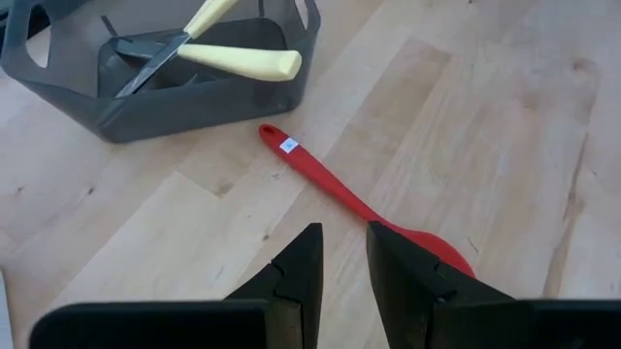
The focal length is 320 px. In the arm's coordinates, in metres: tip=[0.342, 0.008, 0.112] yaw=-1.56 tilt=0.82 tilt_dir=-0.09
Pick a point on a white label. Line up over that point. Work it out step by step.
White label: at (287, 145)
Where the gripper would land: (309, 283)
Error right in the image ≈ -0.019 m
Error up in the image ≈ 0.101 m
Image right, in the arm's axes = (cos(yaw), sin(yaw)) = (cos(-1.56), sin(-1.56)) = (0.011, -1.000)
Image up, in the arm's axes = (-sin(yaw), cos(yaw)) = (1.000, 0.011)
Move = error right × image right + error up × image up = -0.019 × (0.011, -1.000) + 0.101 × (1.000, 0.011) = (0.101, 0.020) m
Goal = tip + move = (0.342, 0.008) + (0.101, 0.020) = (0.443, 0.028) m
Distance to move = √(0.101² + 0.020²) = 0.103 m
Lined up before the move (within 0.02 m)? 0.103 ≥ 0.02, so no
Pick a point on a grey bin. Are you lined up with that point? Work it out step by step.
Grey bin: at (195, 97)
Where the gripper would land: (309, 283)
Error right in the image ≈ -0.087 m
Error up in the image ≈ 0.119 m
Image right, in the arm's axes = (cos(yaw), sin(yaw)) = (cos(-1.56), sin(-1.56)) = (0.011, -1.000)
Image up, in the arm's axes = (-sin(yaw), cos(yaw)) = (1.000, 0.011)
Move = error right × image right + error up × image up = -0.087 × (0.011, -1.000) + 0.119 × (1.000, 0.011) = (0.118, 0.088) m
Goal = tip + move = (0.342, 0.008) + (0.118, 0.088) = (0.460, 0.096) m
Distance to move = √(0.118² + 0.088²) = 0.147 m
Lined up (within 0.02 m)? 0.147 ≥ 0.02, so no
